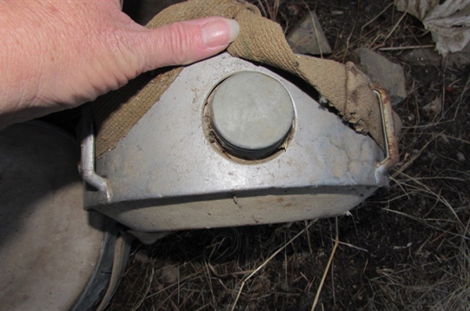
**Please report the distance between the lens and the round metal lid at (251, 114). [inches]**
approximately 13.3 in

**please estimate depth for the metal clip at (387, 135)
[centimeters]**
approximately 38.6 cm

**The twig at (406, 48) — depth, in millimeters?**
approximately 610 mm

